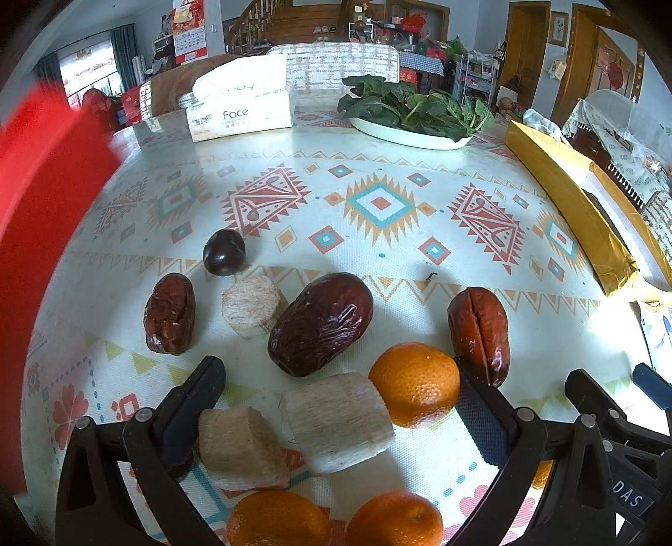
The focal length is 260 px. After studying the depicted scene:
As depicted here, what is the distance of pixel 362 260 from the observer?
0.503 feet

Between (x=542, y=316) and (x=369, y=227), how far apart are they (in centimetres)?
13.4

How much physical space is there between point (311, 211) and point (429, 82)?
3.28 meters

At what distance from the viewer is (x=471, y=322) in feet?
0.32

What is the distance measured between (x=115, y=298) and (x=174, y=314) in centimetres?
8.6

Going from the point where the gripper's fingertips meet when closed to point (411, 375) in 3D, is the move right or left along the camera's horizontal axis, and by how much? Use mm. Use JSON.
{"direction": "right", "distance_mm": 26}

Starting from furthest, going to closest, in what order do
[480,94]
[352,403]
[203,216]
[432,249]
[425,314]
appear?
[480,94] → [203,216] → [432,249] → [425,314] → [352,403]

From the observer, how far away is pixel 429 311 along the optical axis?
13.3 centimetres

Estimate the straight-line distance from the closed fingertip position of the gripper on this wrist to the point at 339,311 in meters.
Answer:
0.04

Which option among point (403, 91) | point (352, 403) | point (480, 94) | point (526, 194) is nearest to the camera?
point (352, 403)

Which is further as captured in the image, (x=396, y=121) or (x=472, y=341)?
(x=396, y=121)

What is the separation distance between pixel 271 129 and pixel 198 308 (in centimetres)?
25.9

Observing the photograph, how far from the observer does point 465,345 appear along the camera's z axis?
0.10 metres

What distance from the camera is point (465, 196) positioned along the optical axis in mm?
200

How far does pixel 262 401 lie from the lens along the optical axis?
0.344 ft

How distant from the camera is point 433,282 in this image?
0.14m

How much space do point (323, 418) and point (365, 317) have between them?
4.7 cm

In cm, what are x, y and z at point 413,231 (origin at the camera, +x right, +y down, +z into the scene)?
(5.4, -3.5, 17.0)

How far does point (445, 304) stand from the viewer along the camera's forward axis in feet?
0.44

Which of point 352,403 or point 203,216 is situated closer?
point 352,403

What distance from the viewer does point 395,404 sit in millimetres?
79

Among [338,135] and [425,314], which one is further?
[338,135]

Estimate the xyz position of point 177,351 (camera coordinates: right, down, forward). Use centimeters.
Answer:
(-7.6, 3.3, 10.4)

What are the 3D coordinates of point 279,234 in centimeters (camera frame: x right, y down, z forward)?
(-3.7, -3.2, 16.7)

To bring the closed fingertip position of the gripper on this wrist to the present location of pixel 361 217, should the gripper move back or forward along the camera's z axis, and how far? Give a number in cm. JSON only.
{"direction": "forward", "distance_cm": 4.7}

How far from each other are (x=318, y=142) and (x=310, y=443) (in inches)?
11.03

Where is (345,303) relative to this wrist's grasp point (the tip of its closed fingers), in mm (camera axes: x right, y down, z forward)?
(4, -27, -27)
